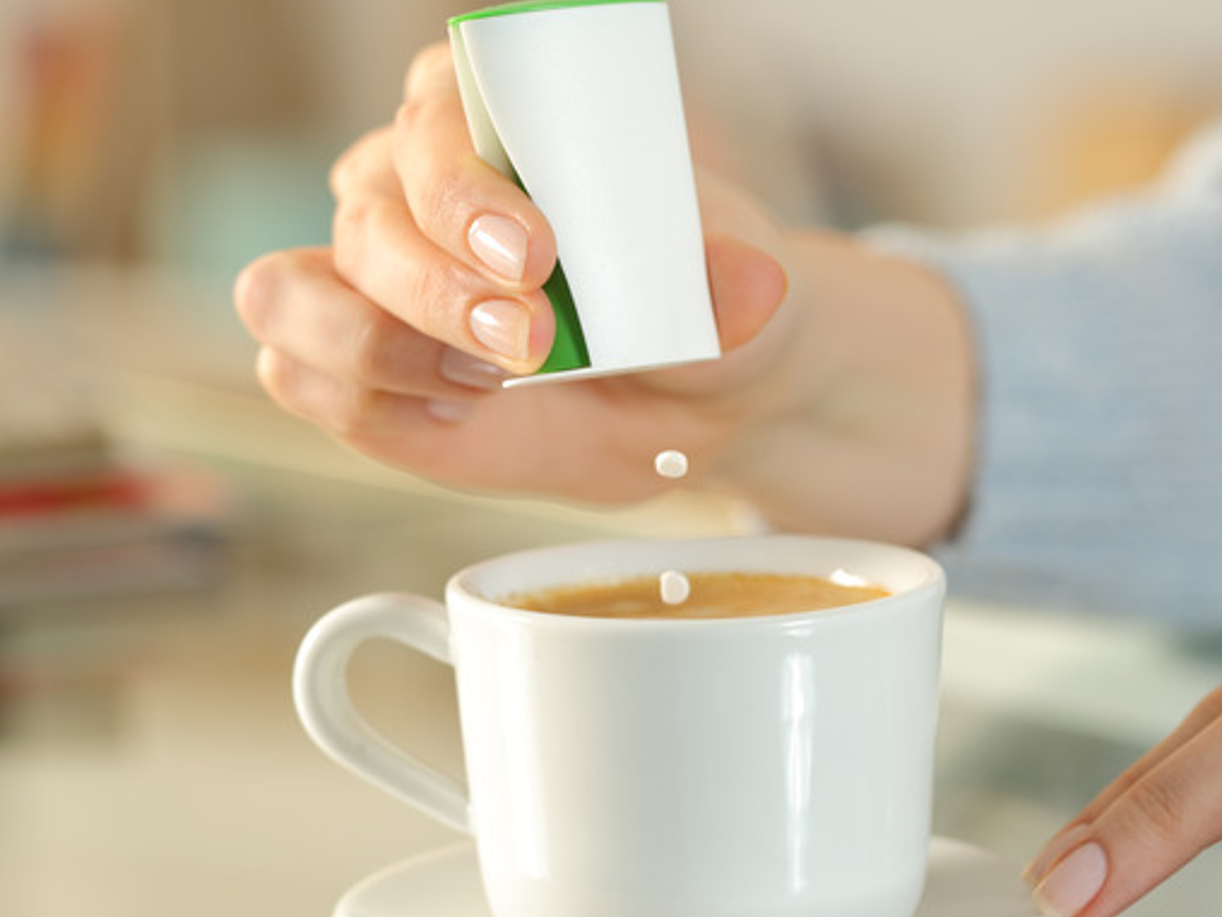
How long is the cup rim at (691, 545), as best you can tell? 81 millimetres
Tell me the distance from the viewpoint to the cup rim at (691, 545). 558 millimetres
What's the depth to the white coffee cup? 491 millimetres
